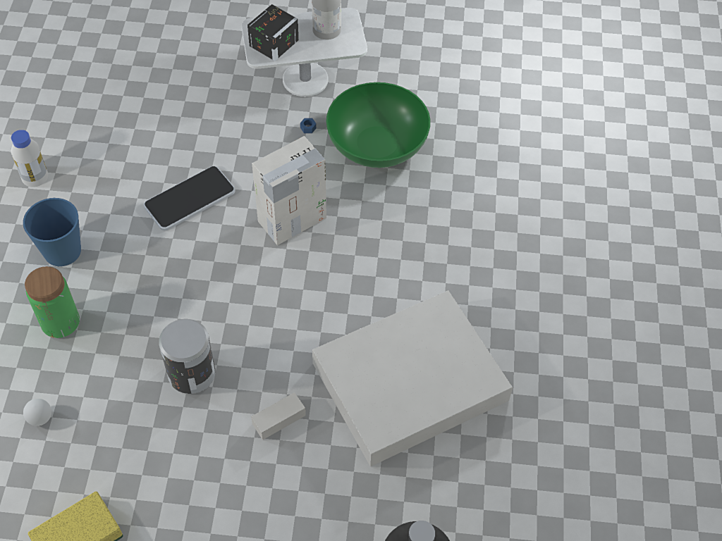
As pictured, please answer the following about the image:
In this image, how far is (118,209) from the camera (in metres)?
1.879

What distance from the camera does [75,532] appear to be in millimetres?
1526

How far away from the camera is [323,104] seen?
2.022 meters

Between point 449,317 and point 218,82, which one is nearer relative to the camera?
point 449,317

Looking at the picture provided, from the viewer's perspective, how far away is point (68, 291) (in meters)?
1.672

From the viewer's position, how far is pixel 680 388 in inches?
67.07

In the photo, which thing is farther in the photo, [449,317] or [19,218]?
[19,218]

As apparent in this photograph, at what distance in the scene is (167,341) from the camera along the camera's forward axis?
1609 millimetres

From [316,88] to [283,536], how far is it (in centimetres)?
86.4

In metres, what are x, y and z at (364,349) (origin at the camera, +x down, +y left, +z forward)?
(0.121, -0.005, 1.681)

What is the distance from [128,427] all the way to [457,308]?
21.33 inches

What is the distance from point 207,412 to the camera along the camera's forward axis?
1667mm

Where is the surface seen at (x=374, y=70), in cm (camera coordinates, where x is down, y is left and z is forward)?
(-38.2, -2.5, 207.3)

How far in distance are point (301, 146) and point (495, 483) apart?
613 mm

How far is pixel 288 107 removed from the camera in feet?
6.616

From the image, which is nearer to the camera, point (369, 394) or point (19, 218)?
point (369, 394)

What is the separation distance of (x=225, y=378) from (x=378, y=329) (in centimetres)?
25.0

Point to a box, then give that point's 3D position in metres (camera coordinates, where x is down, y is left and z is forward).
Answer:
[290,189], at (-0.129, 0.114, 1.745)
